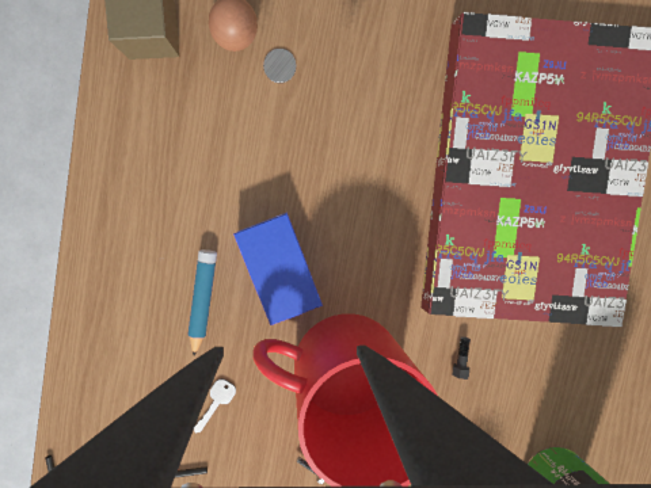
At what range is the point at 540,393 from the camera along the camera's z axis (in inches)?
13.92

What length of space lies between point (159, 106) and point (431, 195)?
224mm

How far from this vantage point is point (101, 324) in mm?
307

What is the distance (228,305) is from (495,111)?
0.250 meters

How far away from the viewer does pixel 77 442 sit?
1.035 feet

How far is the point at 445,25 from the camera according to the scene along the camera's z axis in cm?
31.2

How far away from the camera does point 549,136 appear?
1.017ft

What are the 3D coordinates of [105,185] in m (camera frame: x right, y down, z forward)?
(-0.173, -0.046, 0.296)

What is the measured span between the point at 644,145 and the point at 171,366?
1.318 ft

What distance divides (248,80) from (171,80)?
0.193ft

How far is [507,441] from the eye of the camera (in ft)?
1.165

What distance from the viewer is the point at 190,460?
0.327m

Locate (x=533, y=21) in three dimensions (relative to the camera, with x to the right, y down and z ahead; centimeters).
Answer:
(14.7, -16.0, 30.0)

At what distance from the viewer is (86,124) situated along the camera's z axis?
0.952ft
